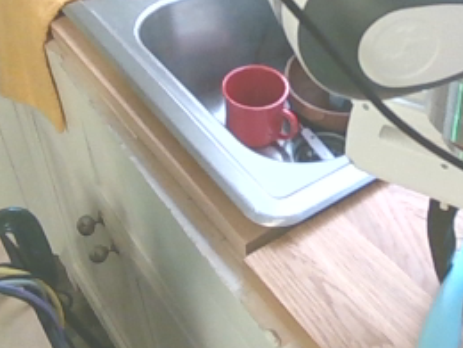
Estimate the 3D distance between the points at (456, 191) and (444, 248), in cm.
6.8
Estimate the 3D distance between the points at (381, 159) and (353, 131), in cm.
2.9
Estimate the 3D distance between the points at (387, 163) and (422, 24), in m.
0.19
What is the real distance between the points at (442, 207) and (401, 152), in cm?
5.4
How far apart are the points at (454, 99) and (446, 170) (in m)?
0.08
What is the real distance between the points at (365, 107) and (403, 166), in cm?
5.1
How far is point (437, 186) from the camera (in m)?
0.49
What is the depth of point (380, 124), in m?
0.48
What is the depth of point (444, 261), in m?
0.53
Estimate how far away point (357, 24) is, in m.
0.32
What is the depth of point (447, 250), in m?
0.52
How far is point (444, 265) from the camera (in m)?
0.53
